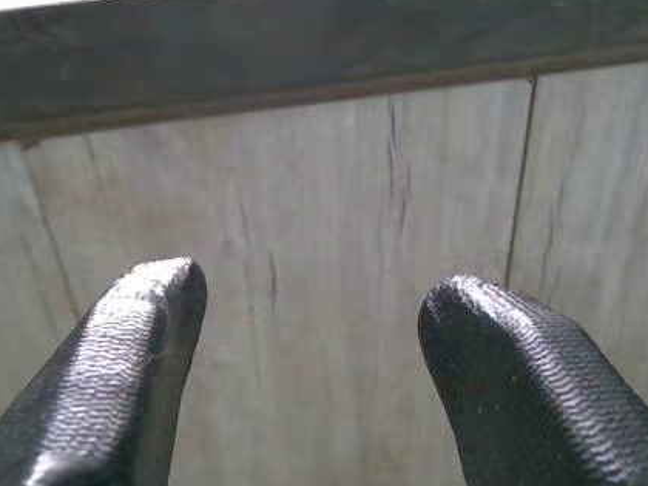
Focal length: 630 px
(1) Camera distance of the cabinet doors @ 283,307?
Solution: Its depth is about 56.6 cm.
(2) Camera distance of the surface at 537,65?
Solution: Its depth is about 46.4 cm.
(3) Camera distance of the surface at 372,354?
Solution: Its depth is about 61.7 cm.
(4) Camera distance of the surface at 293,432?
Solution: Its depth is about 67.1 cm.
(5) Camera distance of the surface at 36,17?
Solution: Its depth is about 38.3 cm.
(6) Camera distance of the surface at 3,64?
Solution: Its depth is about 39.5 cm.
